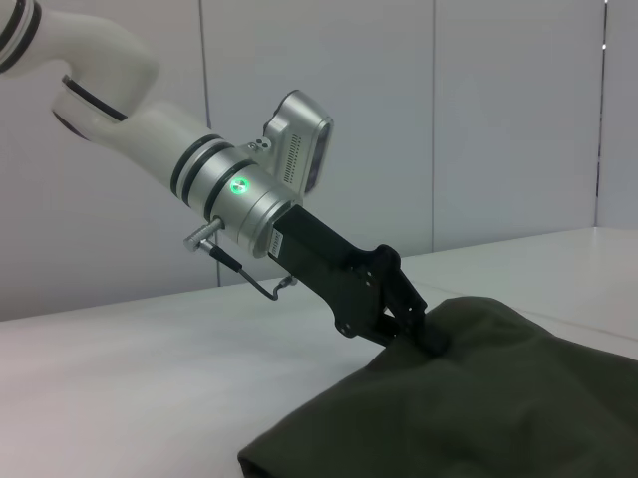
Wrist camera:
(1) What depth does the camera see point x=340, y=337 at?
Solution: 60.5 cm or so.
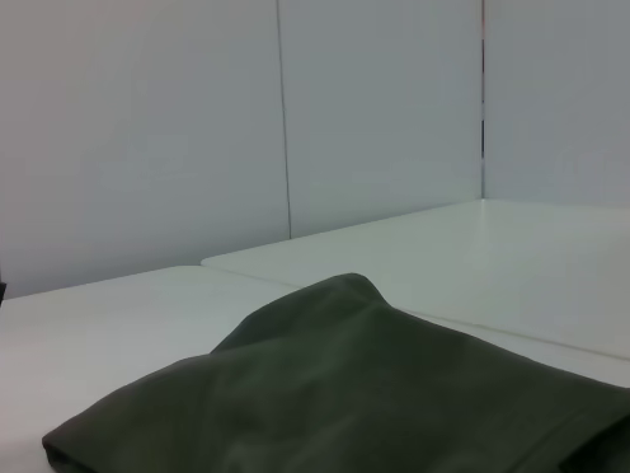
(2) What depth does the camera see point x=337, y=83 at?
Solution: 112.3 cm or so.
